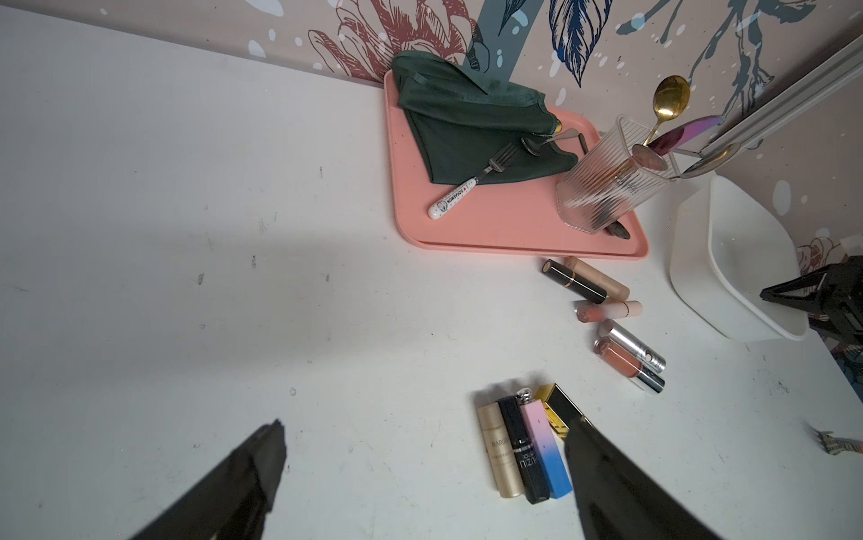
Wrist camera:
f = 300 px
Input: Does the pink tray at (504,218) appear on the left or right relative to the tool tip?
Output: Right, no doubt.
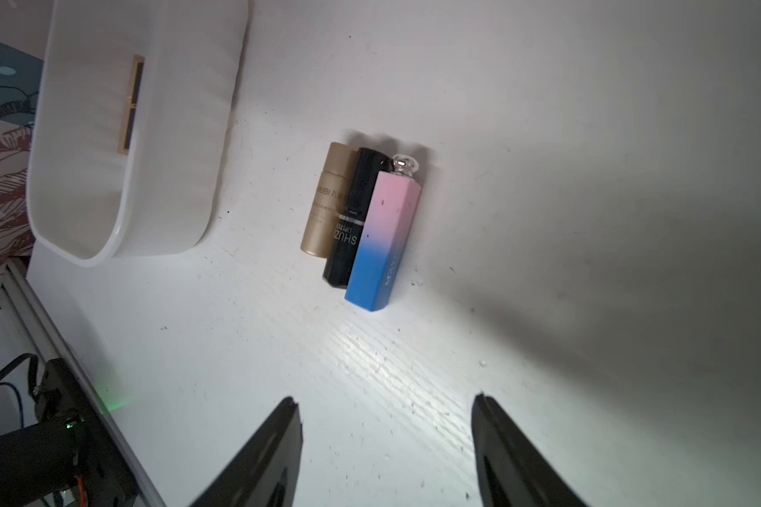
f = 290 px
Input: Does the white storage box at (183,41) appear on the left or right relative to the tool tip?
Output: Left, no doubt.
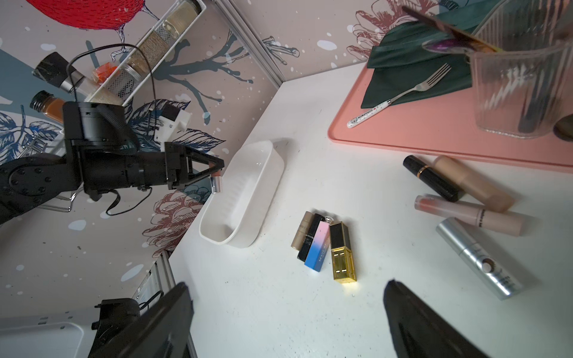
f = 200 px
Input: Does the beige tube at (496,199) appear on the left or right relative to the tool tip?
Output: Right, no doubt.
